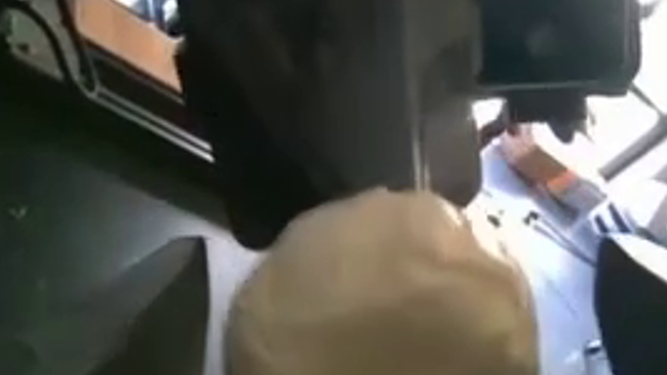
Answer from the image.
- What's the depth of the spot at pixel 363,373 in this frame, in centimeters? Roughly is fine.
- 11 centimeters
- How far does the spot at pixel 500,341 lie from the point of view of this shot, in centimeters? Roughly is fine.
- 11 centimeters
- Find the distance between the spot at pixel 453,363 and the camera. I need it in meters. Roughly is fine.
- 0.11 meters
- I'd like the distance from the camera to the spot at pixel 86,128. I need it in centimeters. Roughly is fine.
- 57 centimeters
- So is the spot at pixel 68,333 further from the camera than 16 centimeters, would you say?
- no
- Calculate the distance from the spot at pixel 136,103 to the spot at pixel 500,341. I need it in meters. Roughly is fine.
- 0.53 meters
